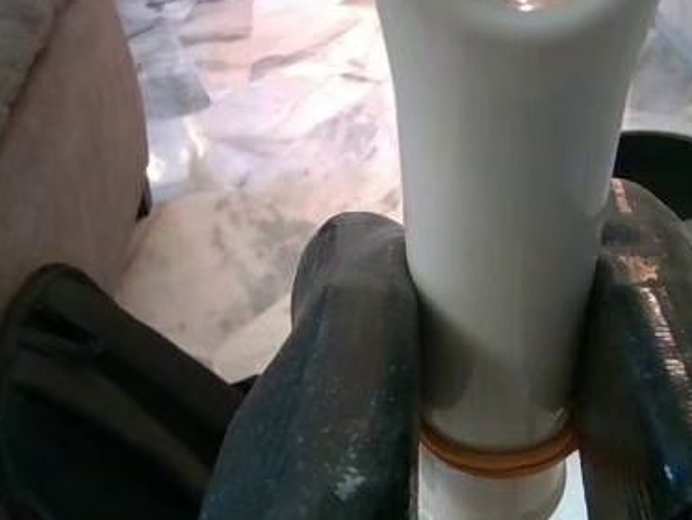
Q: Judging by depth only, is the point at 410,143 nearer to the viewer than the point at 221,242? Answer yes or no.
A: yes
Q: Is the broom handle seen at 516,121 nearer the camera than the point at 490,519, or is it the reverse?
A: the broom handle seen at 516,121
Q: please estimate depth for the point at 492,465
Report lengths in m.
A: about 0.091 meters
